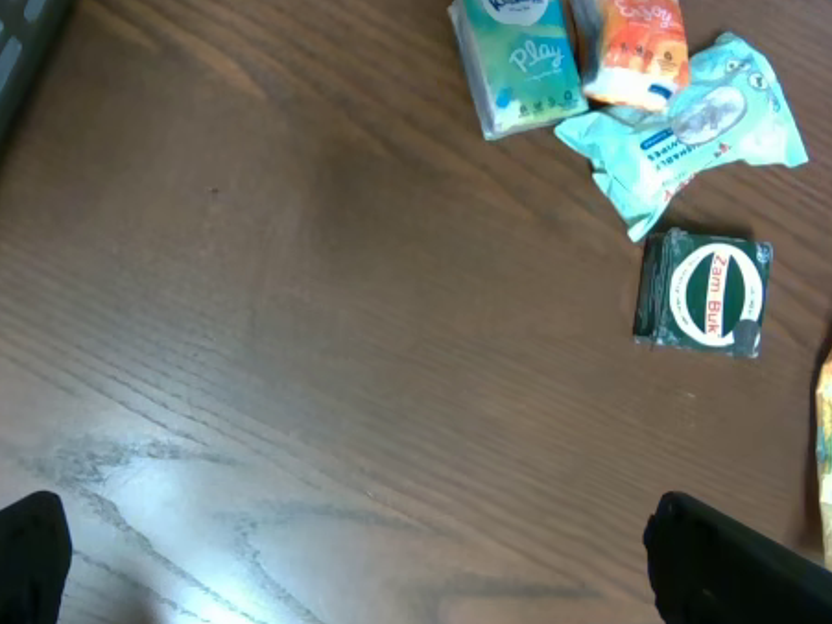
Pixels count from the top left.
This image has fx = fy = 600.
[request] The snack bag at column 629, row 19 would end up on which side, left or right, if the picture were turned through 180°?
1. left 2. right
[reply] 1. left
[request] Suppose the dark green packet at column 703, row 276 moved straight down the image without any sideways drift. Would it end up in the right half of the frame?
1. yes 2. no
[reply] 1. yes
